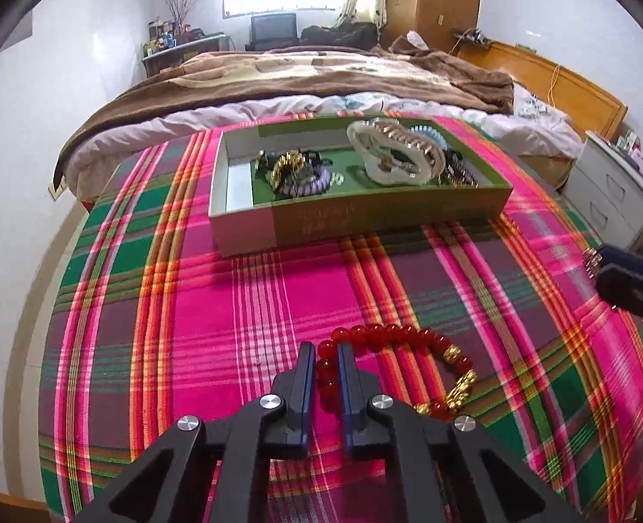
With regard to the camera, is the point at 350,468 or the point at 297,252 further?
the point at 297,252

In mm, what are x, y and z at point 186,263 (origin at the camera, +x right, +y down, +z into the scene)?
(-94, 0, 170)

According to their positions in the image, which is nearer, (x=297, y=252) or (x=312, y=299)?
(x=312, y=299)

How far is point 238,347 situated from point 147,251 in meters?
0.115

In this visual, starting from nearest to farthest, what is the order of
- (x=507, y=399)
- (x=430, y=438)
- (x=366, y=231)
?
1. (x=430, y=438)
2. (x=507, y=399)
3. (x=366, y=231)

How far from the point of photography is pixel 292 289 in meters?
0.158

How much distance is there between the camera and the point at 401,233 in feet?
0.625

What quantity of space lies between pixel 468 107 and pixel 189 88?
2.935 ft

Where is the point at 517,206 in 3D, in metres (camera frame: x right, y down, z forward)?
(0.208, -0.063, 0.227)

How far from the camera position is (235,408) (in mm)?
112

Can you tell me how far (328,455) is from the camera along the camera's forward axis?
98 millimetres

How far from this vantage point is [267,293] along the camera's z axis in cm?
15.6

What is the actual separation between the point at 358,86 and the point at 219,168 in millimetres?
657

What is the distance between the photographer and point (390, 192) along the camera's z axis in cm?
16.5

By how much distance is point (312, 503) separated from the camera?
8.2 centimetres

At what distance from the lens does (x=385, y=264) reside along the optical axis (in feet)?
0.563

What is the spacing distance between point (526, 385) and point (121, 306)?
0.268 meters

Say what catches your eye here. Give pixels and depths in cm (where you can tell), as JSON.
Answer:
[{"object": "bed", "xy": [331, 74], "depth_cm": 74.6}, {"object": "red bead bracelet", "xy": [392, 341]}]
